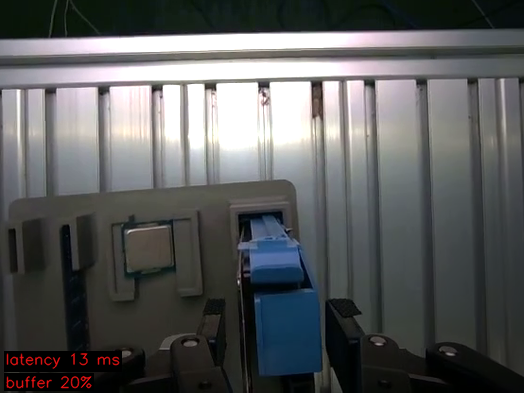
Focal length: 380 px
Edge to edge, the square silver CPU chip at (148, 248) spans 3.2 cm.
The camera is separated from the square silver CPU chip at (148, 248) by 25.9 cm.
